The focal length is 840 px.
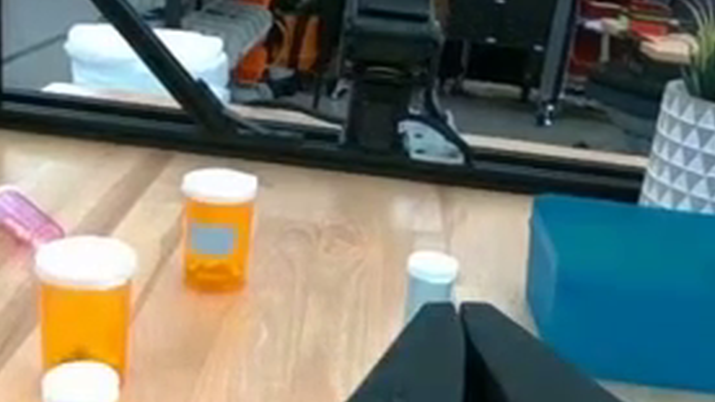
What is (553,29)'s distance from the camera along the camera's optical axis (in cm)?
399.1

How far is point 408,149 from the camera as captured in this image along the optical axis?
2.517 ft

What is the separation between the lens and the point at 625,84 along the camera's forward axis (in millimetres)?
3057

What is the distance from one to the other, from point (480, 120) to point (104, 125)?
3.143 m

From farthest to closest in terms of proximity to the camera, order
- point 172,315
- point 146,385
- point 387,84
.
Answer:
point 387,84 > point 172,315 > point 146,385

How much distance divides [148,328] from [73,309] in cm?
9.2

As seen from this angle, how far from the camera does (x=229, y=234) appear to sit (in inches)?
19.67

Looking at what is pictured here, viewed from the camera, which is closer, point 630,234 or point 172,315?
point 172,315

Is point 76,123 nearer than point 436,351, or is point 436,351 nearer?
point 436,351

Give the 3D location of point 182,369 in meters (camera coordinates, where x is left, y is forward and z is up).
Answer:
(0.089, 0.432, -0.086)

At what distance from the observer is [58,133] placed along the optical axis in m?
0.760

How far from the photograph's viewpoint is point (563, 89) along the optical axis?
13.356 feet

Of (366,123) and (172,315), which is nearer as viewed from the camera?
(172,315)

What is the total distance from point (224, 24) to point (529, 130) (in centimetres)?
153.6

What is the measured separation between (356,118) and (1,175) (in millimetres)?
300

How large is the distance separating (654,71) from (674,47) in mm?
516

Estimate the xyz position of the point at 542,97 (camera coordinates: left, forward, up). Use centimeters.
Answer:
(-89.9, 404.2, 50.2)

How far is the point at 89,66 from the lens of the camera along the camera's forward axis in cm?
233.3

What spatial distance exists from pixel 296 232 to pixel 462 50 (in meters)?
3.681

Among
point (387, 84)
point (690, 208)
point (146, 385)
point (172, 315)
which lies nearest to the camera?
point (146, 385)

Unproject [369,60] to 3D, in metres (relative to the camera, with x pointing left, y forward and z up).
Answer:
(-0.011, 0.728, 0.122)

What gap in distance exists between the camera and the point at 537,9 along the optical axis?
3.964m

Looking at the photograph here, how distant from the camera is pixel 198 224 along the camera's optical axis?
0.497 m
